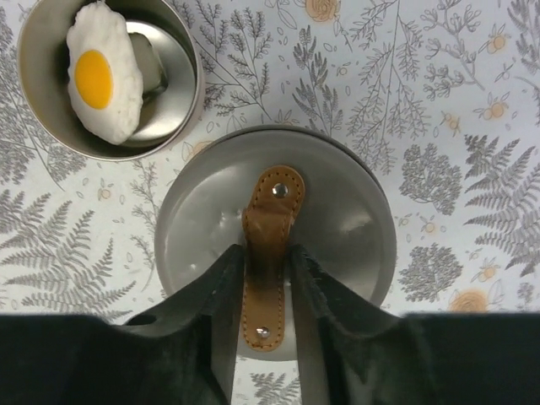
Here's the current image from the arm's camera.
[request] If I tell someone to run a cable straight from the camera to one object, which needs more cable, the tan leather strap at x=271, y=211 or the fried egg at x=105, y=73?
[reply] the fried egg
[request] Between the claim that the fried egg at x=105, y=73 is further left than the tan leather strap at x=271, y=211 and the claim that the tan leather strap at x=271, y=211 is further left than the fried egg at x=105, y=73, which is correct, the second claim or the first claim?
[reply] the first claim
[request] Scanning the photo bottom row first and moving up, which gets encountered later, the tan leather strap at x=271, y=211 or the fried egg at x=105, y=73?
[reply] the fried egg
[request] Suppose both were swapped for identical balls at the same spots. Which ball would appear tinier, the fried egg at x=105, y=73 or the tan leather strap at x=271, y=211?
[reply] the fried egg
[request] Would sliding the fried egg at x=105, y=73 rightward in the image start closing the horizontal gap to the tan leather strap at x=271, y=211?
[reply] yes
